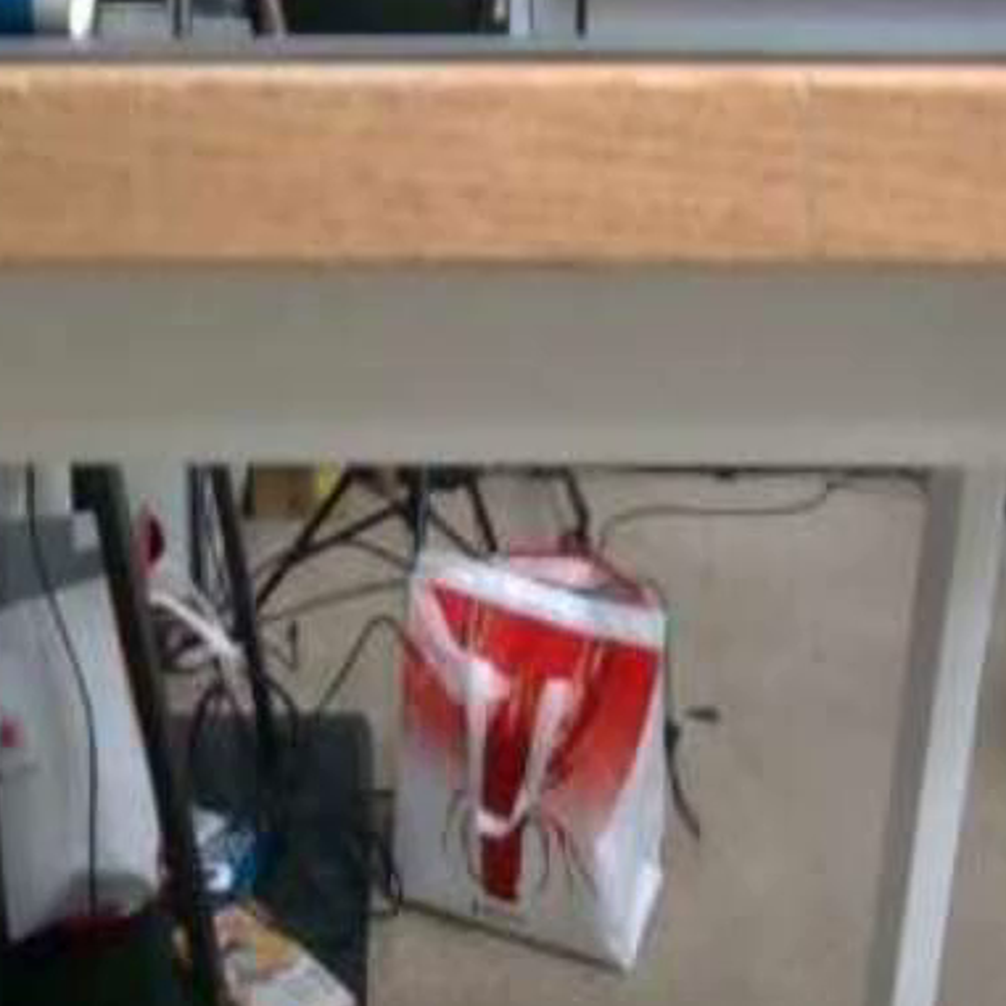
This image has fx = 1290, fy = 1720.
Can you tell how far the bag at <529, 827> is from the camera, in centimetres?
139.3 centimetres
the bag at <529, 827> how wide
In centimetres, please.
29.3 centimetres
